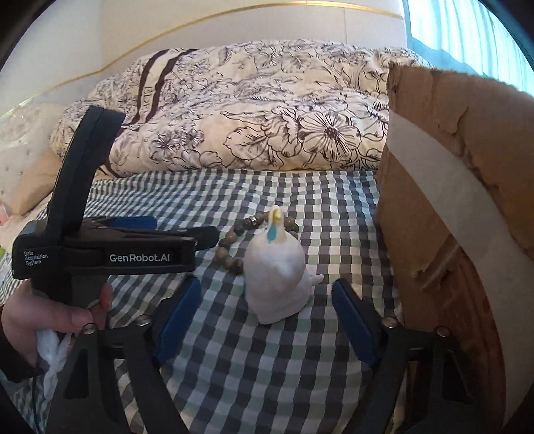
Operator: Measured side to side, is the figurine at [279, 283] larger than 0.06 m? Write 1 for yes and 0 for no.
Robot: 0
